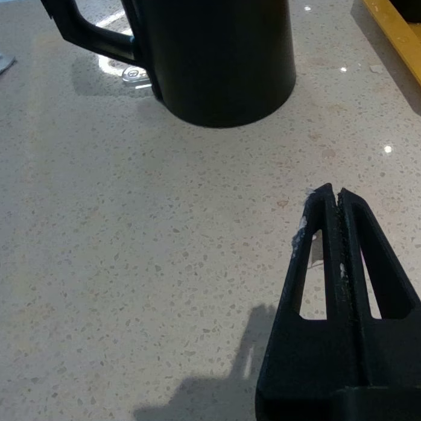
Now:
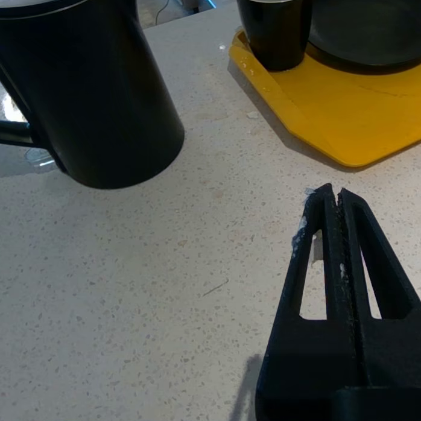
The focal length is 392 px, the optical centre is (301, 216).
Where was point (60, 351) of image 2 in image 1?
[134, 301]
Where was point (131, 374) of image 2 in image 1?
[210, 347]
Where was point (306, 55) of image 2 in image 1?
out of view
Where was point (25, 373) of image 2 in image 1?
[93, 317]
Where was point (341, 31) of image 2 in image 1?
out of view
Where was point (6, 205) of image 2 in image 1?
[94, 127]
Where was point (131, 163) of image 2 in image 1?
[237, 100]
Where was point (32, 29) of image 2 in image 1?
out of view
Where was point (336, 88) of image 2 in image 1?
out of view
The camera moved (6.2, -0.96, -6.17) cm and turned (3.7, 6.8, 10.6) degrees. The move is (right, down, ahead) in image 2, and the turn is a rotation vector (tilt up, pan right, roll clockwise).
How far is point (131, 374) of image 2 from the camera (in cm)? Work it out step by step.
In image 1: (210, 347)
Lens distortion: small
Without the rotation = (210, 347) rotated by (-3.7, -6.8, -10.6) degrees = (187, 400)
Parallax in x = 187 - 131 = 56 px
Pixels from centre = 187 - 301 = -114 px
Depth = (focal length * move right - pixels from centre * move ahead) / parallax = (392 * 6.2 - (-114) * (-6.17)) / 56 = (2430.4 - 703.38) / 56 = 1727.02 / 56 = 30.8 cm
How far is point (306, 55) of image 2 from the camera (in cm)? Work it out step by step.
In image 1: out of view, so can't triangulate
Depth ~ 54.7 cm
